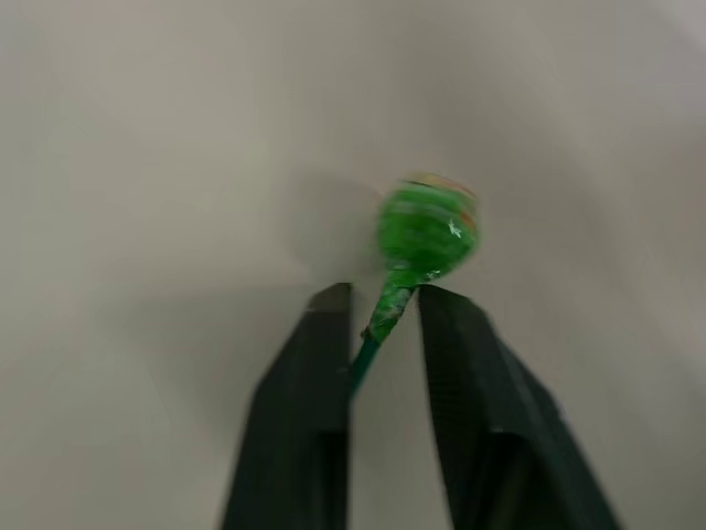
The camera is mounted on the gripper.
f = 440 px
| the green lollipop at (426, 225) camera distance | 0.09 m |
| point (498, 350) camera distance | 0.07 m |
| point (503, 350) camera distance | 0.07 m |
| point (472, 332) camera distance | 0.08 m |
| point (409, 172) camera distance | 0.11 m |
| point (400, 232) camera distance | 0.09 m |
